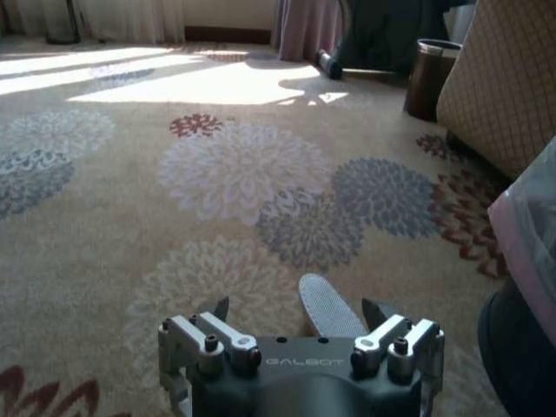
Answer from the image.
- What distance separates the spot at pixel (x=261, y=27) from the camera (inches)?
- ~100.0 inches
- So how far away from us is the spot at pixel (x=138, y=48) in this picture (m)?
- ~2.118 meters
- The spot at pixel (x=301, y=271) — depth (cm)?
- ~63.1 centimeters
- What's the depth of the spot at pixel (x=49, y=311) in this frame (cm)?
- ~51.7 centimeters
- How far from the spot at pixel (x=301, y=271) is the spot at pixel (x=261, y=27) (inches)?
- ~92.5 inches
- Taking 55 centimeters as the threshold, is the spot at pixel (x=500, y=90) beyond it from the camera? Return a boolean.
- True
